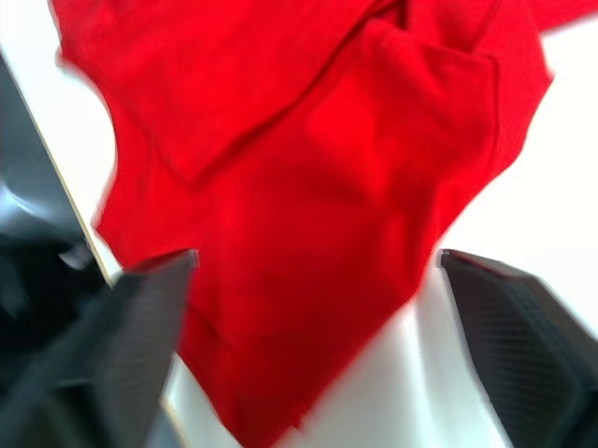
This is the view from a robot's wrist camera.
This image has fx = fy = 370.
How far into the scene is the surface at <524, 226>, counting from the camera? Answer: 10.9 cm.
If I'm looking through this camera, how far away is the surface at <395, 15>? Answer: 13.2 cm.
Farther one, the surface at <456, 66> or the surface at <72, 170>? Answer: The surface at <72, 170>.
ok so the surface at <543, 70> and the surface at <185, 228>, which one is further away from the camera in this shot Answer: The surface at <185, 228>.
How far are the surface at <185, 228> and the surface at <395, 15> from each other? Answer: 11.1 cm.
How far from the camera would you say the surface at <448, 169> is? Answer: 10.6 cm.
